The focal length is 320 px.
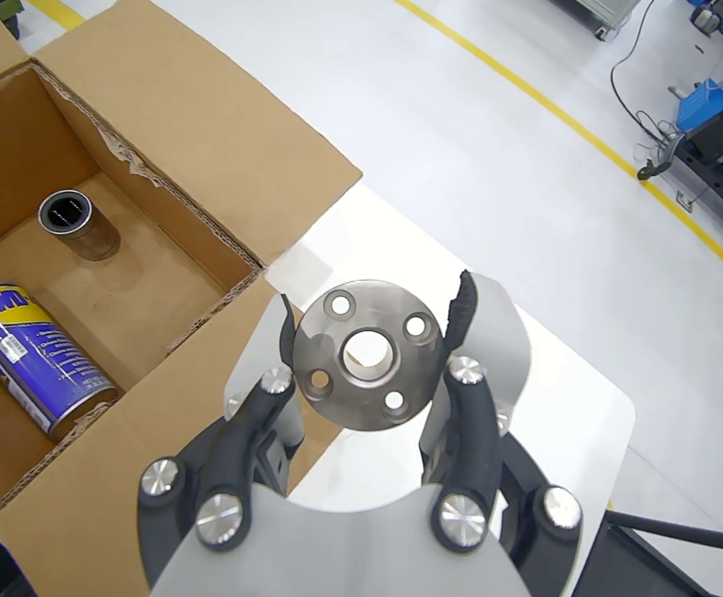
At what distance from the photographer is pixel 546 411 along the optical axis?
0.445 m

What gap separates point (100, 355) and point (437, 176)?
1321mm

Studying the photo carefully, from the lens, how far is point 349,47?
59.85 inches

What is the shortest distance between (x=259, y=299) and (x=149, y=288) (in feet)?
0.704

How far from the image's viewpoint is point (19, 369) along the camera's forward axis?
0.853 ft

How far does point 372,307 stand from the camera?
12.1cm

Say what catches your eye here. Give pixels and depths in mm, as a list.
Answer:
- metal flange (313, 346): 120 mm
- table (563, 387): 463 mm

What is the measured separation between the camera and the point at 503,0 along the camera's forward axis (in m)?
2.078

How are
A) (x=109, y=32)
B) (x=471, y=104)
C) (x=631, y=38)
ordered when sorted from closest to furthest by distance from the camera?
(x=109, y=32) → (x=471, y=104) → (x=631, y=38)

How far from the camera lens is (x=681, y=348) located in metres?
1.399

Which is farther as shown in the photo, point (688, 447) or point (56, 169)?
point (688, 447)

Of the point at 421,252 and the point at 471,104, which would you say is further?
the point at 471,104

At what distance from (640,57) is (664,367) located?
256.3 cm

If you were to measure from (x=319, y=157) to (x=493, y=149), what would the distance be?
150.4 centimetres

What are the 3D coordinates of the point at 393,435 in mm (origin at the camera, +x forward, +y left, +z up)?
(389, -34, -168)

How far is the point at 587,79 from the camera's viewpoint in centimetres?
197.2

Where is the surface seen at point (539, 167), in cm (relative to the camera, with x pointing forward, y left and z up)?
(154.7, -85.1, 63.4)

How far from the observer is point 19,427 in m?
0.244
